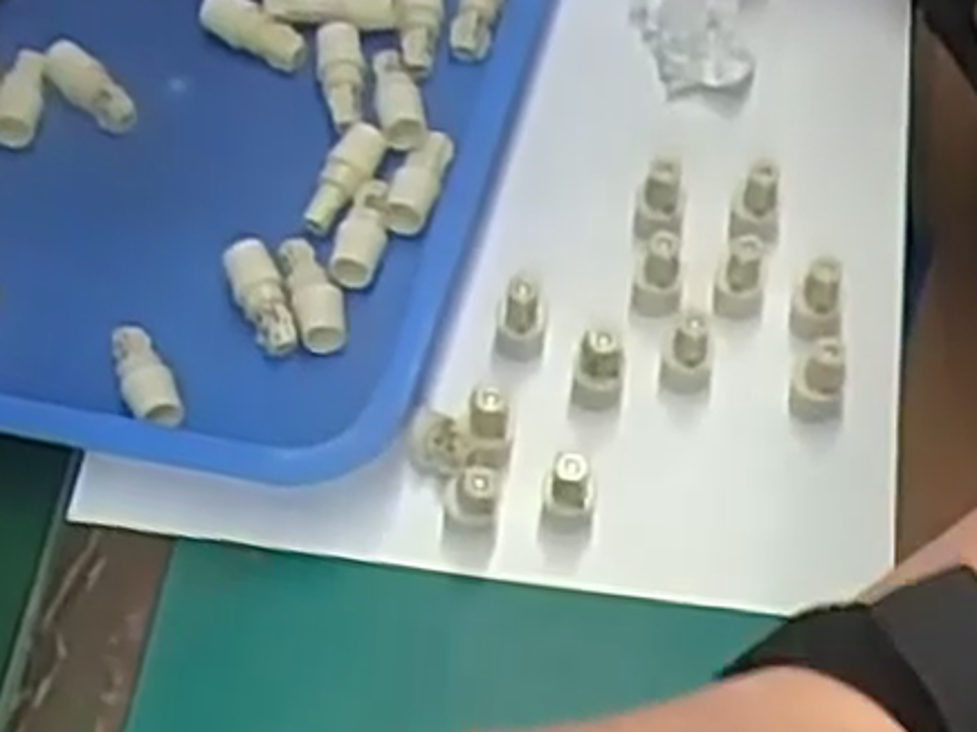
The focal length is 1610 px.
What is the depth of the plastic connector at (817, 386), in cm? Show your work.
Opposite edges: (823, 338), (813, 423)
True span ≈ 3.7 cm
Apparent span = √((823 − 813)² + (423 − 338)²) = 86 px
Depth = focal length × true span ÷ apparent span = 1610 × 3.7 ÷ 86 = 69.3 cm
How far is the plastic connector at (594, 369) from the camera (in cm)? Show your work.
Opposite edges: (601, 328), (595, 411)
True span ≈ 3.7 cm
Apparent span = √((601 − 595)² + (411 − 328)²) = 83 px
Depth = focal length × true span ÷ apparent span = 1610 × 3.7 ÷ 83 = 71.8 cm
